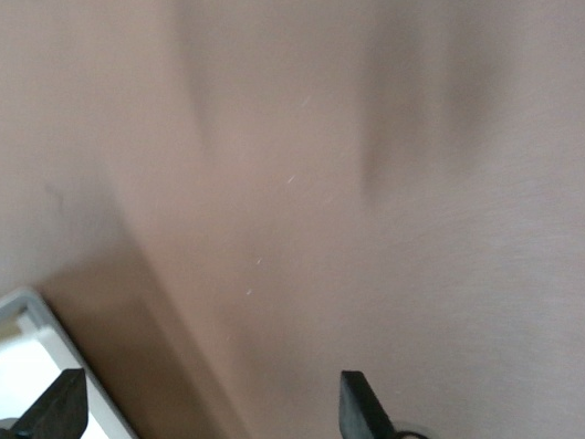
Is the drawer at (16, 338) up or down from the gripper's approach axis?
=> down
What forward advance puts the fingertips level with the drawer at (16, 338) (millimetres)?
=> 200
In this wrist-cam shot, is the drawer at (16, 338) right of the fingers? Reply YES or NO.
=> NO.
